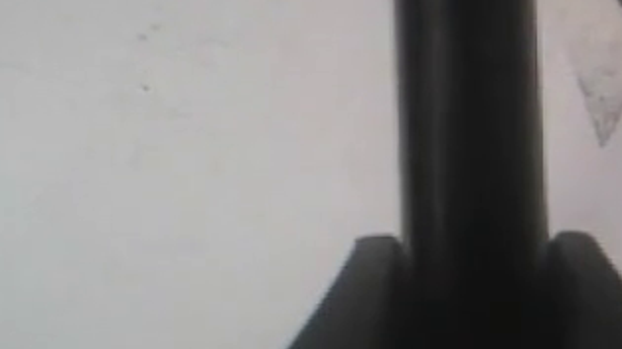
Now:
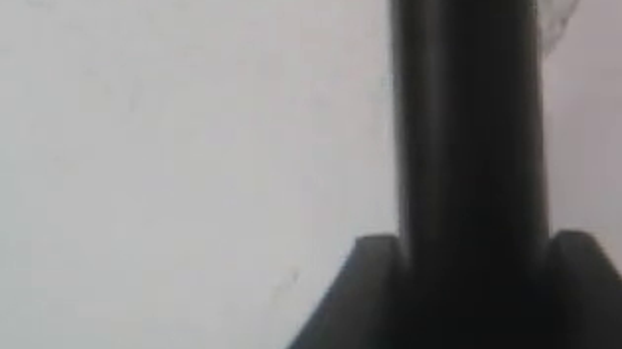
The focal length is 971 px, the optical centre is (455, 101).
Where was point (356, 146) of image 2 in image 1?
hidden
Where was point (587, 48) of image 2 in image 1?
out of view
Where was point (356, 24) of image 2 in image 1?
hidden
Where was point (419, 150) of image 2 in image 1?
moved
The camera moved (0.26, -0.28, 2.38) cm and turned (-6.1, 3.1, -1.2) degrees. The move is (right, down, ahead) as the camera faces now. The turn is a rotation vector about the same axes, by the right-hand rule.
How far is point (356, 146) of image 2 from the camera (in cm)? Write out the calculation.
Match in image 1: hidden, so can't triangulate
Depth by eye: about 13.5 cm
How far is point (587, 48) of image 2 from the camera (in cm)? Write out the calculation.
Match in image 1: out of view, so can't triangulate
Depth by eye: about 12.7 cm
